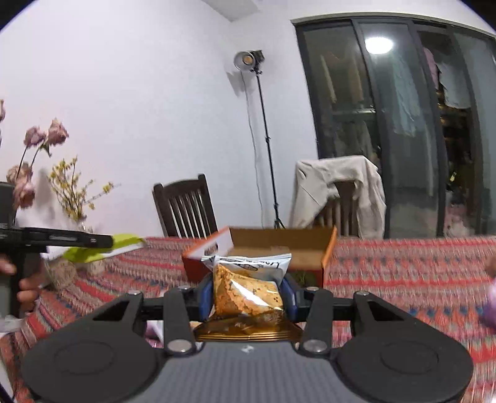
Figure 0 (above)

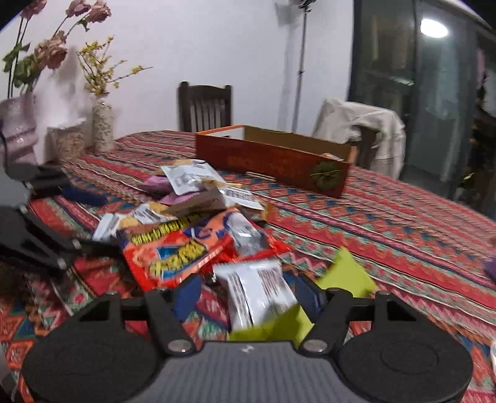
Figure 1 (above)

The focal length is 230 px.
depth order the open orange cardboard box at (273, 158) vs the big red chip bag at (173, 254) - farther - The open orange cardboard box.
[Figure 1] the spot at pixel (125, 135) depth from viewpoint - 0.78 meters.
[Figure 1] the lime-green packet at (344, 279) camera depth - 0.18 meters.
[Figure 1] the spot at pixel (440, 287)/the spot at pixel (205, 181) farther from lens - The spot at pixel (205, 181).
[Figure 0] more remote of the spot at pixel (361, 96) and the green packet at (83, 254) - The spot at pixel (361, 96).
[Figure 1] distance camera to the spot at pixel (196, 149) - 0.48 meters.
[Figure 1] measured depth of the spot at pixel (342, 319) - 0.07 meters.
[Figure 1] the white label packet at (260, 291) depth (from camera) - 0.18 meters.
